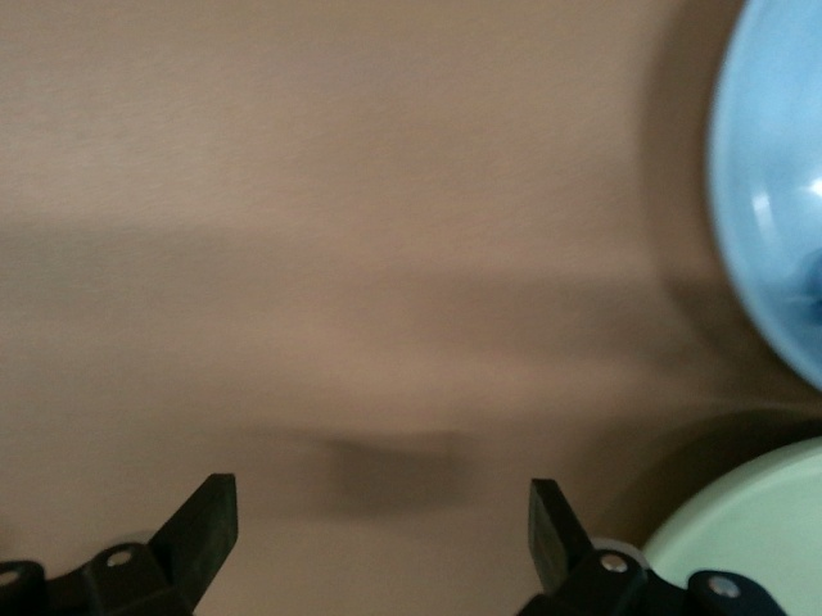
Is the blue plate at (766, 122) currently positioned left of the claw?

No

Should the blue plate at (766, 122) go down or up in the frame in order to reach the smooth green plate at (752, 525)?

Down

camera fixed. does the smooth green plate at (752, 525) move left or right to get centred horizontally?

Left

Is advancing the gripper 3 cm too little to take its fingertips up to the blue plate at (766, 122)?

No

